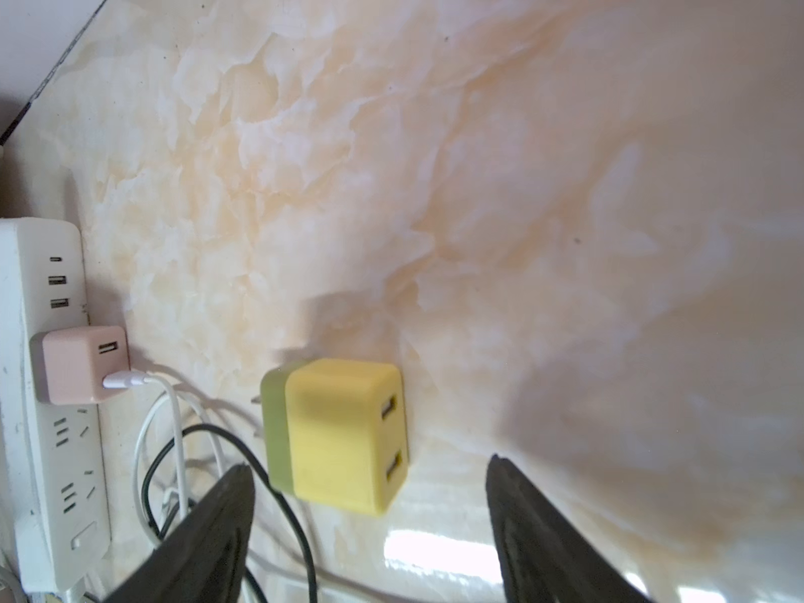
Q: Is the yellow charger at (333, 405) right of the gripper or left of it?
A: Left.
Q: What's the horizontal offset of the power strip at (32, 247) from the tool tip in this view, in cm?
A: 21.6 centimeters left.
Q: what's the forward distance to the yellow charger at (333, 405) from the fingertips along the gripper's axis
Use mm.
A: About 20 millimeters.
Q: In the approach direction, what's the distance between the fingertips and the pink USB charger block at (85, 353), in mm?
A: About 100 millimeters.
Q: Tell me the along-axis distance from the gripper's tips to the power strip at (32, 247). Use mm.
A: About 140 millimeters.
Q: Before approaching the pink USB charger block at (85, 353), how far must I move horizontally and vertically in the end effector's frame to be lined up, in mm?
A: 168 millimeters left / 33 millimeters down.
